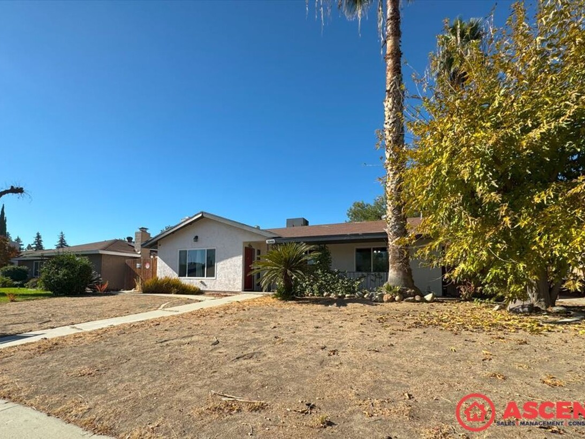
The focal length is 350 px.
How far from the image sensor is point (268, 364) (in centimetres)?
482

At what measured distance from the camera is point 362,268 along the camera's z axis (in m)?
15.9

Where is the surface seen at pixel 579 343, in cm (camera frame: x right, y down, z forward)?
(446, 193, 547)

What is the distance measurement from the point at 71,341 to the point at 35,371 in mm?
1940

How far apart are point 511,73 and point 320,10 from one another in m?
8.14

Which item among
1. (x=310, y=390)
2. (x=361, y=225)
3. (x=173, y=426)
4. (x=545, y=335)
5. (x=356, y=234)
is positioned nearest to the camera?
(x=173, y=426)

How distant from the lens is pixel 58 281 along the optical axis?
1668 centimetres

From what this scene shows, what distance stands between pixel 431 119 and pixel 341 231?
922 centimetres

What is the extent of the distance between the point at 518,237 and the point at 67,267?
18.4m

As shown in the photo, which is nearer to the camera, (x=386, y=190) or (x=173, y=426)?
(x=173, y=426)

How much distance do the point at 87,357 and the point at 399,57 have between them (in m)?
11.9

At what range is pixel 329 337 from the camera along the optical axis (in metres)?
6.21

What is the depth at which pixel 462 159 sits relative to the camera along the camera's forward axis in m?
6.74

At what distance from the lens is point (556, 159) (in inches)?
277

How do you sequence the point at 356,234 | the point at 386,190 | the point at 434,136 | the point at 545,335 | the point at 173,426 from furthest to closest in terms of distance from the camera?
1. the point at 356,234
2. the point at 386,190
3. the point at 434,136
4. the point at 545,335
5. the point at 173,426

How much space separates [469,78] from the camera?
780 cm

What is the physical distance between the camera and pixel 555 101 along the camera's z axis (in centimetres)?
620

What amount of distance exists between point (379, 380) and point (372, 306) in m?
5.87

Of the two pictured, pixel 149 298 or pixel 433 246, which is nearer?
pixel 433 246

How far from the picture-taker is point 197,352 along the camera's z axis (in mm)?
5566

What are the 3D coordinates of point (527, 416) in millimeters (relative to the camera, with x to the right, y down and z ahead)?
(2065, 1730, 3090)

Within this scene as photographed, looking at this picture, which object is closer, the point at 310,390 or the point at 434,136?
the point at 310,390

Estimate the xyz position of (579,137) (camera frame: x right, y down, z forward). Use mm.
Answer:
(5387, -1530, 6601)
